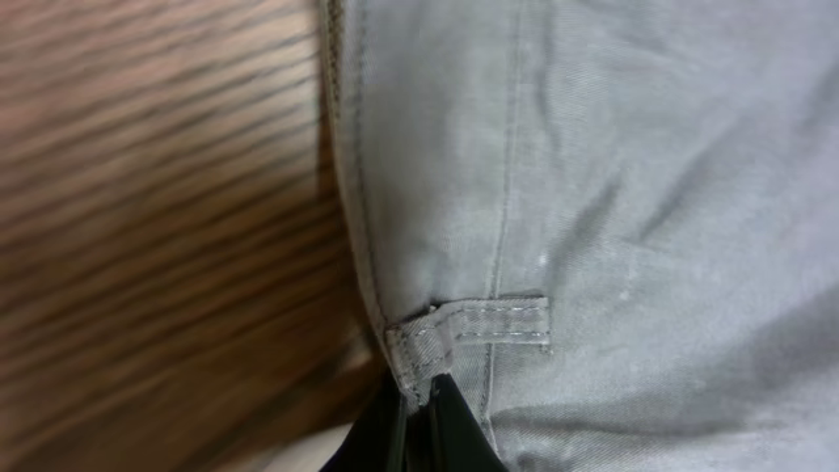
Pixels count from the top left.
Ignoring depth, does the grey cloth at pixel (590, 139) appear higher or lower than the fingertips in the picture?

In the picture, the grey cloth at pixel (590, 139) appears higher than the fingertips.

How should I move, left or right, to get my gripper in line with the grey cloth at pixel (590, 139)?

That's right.

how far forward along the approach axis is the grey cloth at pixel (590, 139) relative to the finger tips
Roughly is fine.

4 centimeters or so.

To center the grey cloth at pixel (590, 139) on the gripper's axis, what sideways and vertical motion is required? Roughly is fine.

It's 4 centimeters right and 5 centimeters up in the gripper's frame.

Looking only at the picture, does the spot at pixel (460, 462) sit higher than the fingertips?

No.

